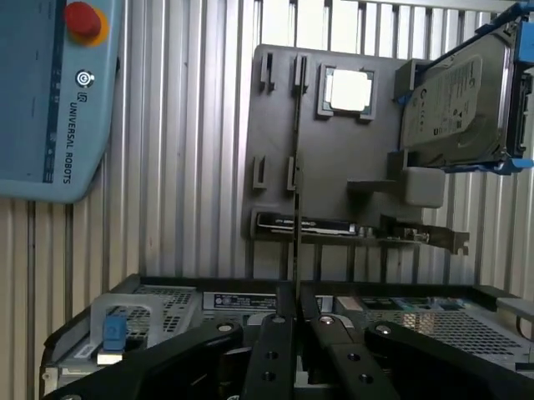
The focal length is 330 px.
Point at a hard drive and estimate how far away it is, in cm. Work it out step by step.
Position in the image: (464, 117)
Edges: (466, 46), (466, 165)
Span in pixels = 165 - 46 = 119 px
True span ≈ 10.0 cm
Distance = focal length * true span / span in pixels = 330 * 10.0 / 119 = 27.7 cm
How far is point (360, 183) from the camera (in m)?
0.334
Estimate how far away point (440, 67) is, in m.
0.304
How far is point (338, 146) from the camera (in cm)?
36.9
